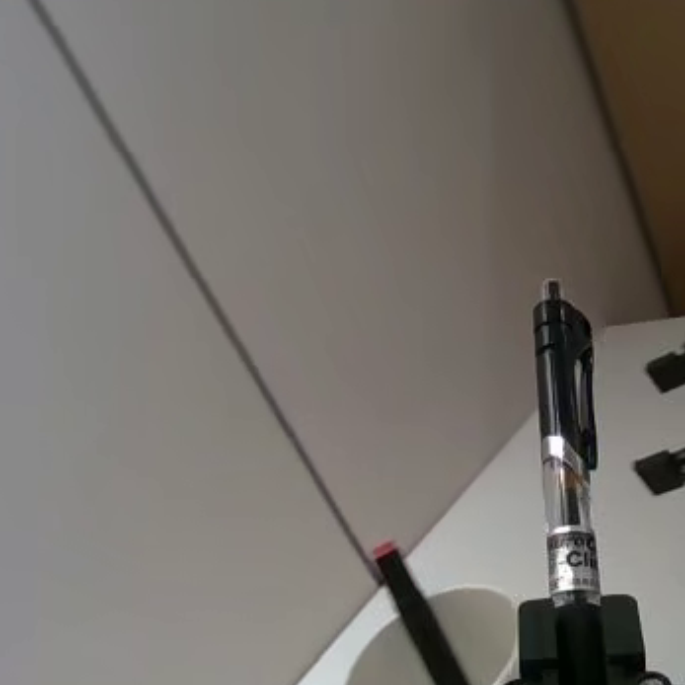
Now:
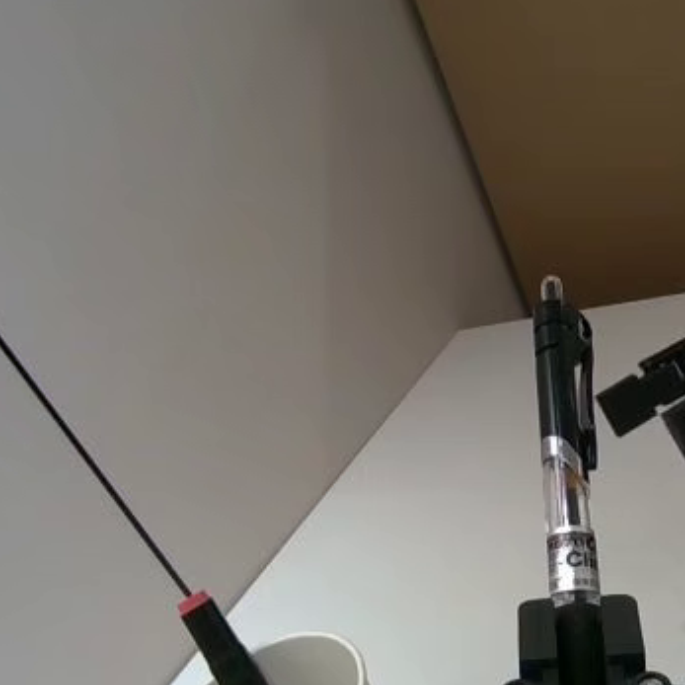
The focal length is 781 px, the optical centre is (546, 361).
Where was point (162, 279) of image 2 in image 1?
[353, 271]
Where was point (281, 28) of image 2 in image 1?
[458, 43]
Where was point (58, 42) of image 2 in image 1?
[278, 67]
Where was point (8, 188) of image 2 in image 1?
[237, 193]
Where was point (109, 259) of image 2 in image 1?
[311, 253]
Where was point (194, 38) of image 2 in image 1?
[385, 57]
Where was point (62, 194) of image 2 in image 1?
[277, 197]
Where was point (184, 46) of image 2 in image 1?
[377, 64]
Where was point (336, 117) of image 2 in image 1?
[504, 123]
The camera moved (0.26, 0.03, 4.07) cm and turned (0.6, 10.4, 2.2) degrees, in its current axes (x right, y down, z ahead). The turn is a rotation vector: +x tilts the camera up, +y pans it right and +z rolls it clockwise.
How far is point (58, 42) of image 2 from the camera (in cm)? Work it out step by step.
Match in image 1: (278, 67)
Lens distortion: too large to triangulate
Estimated depth: about 48.4 cm
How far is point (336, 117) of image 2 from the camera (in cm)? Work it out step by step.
Match in image 1: (504, 123)
Lens distortion: small
Corrected for the turn = (504, 123) rotated by (-0.6, -10.4, -2.2) degrees = (350, 130)
Disparity in x = 350 - 336 = 14 px
Pixels from centre = 350 - 546 = -196 px
Depth = (focal length * move right - pixels from centre * move ahead) / disparity = (781 * 0.26 - (-196) * 4.07) / 14 = (203.06 - (-797.72)) / 14 = 1000.78 / 14 = 71.5 cm
